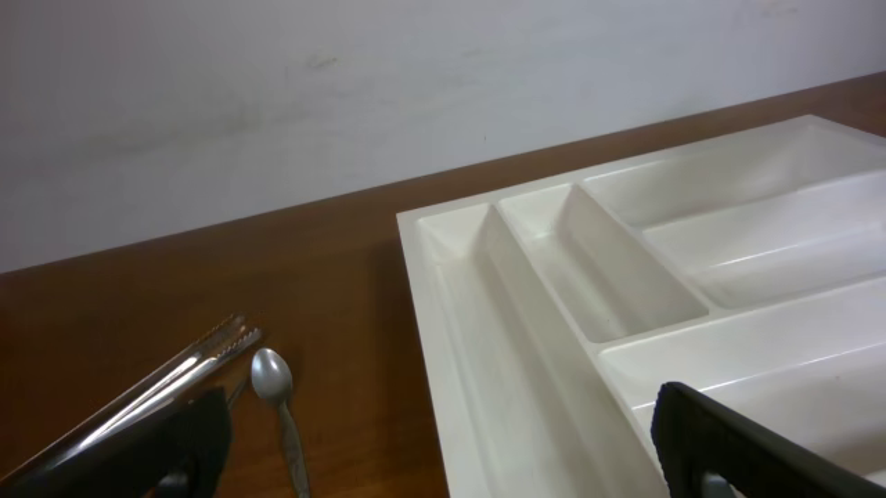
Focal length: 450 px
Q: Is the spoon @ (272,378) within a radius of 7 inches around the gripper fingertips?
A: No.
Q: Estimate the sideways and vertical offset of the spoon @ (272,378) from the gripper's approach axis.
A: Left 4.9 inches, down 6.0 inches.
